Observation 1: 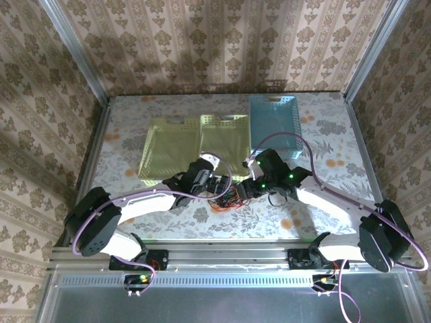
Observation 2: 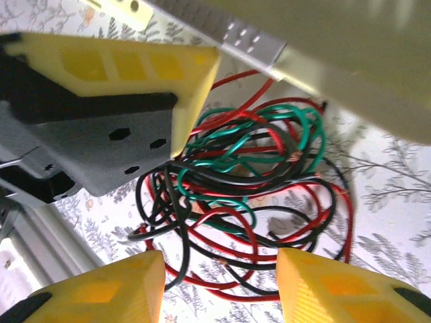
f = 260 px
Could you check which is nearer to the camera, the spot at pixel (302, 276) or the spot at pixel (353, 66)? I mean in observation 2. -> The spot at pixel (302, 276).
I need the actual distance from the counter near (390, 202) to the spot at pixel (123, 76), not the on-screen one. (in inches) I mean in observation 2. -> My estimate is 6.0 inches.
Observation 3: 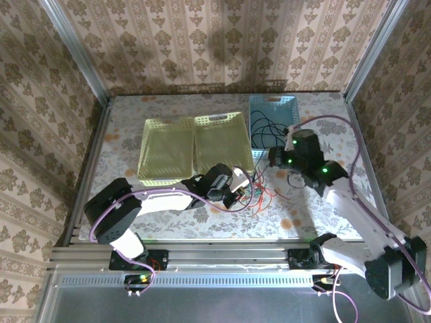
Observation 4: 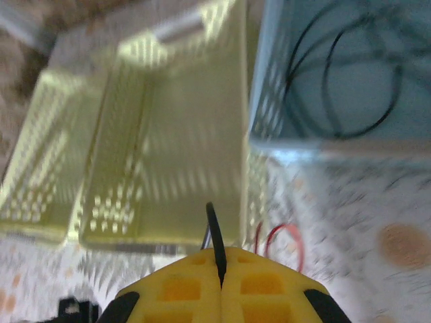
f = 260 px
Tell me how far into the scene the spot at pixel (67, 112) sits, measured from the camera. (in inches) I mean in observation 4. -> 20.5 inches, roughly.
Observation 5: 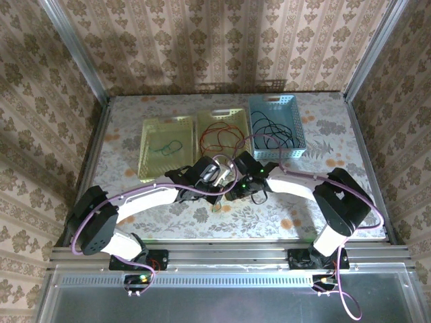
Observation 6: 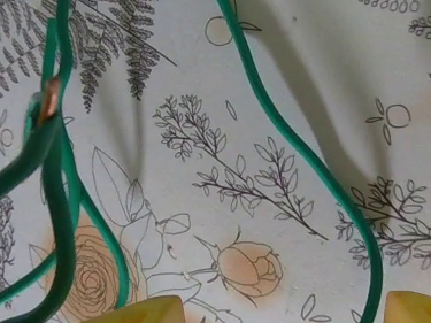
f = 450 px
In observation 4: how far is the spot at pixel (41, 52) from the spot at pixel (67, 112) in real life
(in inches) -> The distance is about 14.8 inches.
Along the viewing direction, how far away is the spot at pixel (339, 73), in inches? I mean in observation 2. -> Roughly 3.3 inches.
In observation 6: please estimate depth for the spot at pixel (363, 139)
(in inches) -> It's about 4.2 inches away.
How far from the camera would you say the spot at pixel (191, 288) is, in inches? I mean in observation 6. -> The camera is 5.3 inches from the spot at pixel (191, 288).
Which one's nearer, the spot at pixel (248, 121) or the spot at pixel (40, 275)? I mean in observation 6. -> I'd say the spot at pixel (248, 121).
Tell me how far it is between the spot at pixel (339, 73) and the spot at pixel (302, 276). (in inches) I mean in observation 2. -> Best guess: 2.5 inches.
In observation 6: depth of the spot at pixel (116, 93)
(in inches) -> 5.5 inches from the camera.
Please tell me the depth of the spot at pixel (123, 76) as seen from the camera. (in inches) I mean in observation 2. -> Around 2.7 inches.
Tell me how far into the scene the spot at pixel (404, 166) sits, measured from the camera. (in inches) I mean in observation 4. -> The camera is 9.5 inches from the spot at pixel (404, 166).
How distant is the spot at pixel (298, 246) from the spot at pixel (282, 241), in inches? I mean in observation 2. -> Around 0.4 inches.
